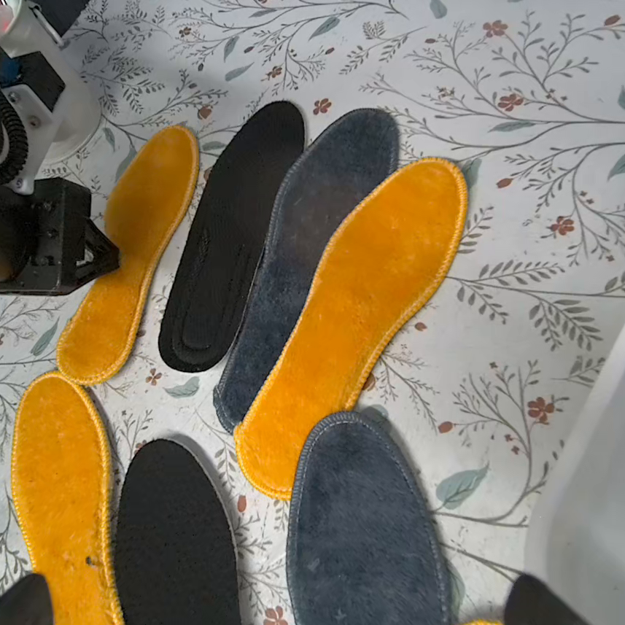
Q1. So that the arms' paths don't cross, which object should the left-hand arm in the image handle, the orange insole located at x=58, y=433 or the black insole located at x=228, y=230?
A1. The orange insole.

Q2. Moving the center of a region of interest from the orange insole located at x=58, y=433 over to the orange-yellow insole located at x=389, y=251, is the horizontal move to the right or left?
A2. Right.

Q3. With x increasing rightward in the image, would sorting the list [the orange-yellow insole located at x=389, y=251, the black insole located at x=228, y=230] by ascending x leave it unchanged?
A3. No.

